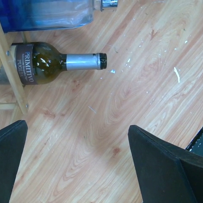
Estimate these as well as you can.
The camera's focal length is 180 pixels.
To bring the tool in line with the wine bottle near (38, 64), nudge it left.
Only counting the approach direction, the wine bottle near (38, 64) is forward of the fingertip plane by 16 cm.
